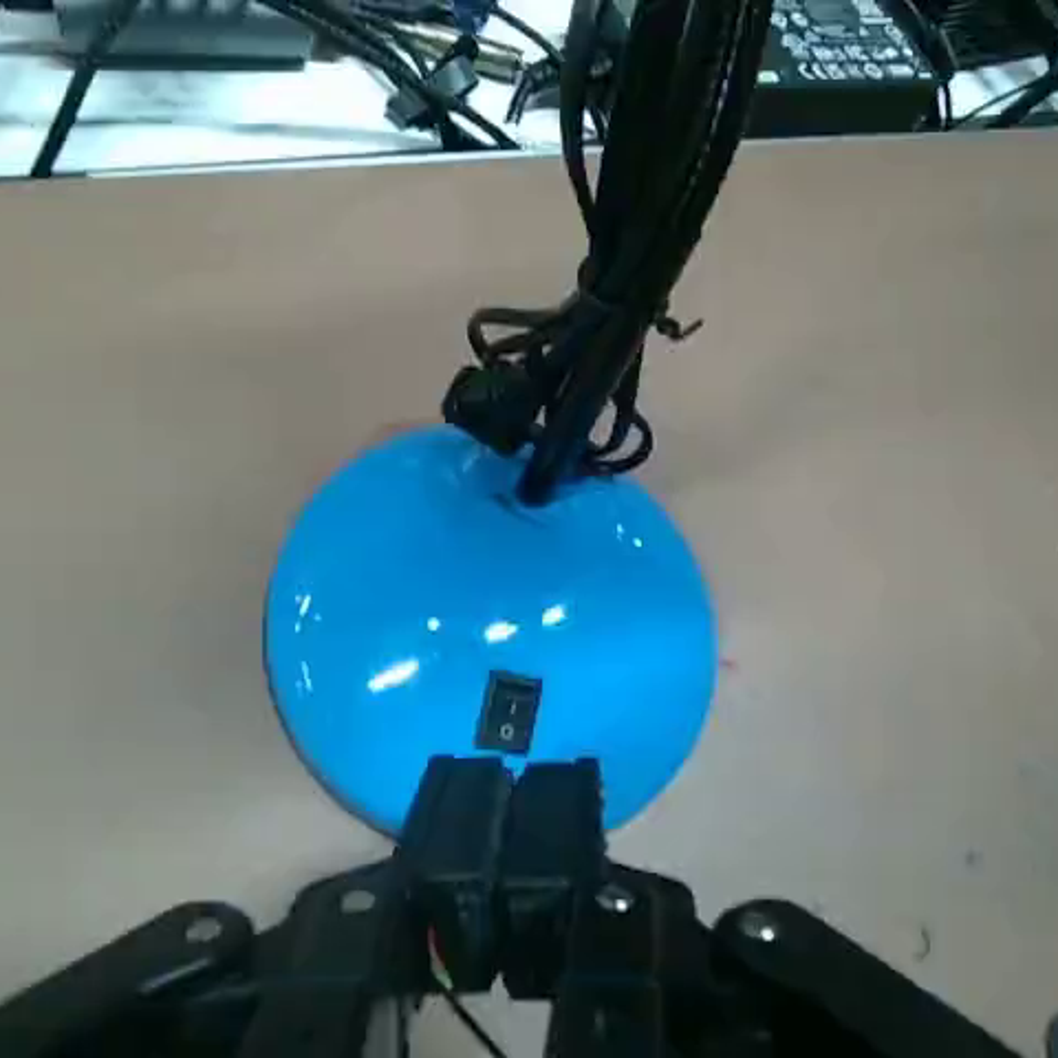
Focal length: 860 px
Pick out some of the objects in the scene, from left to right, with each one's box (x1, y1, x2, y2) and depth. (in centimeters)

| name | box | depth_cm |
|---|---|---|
| blue lamp base | [264, 425, 716, 833] | 25.7 |
| black power adapter | [747, 0, 939, 137] | 41.7 |

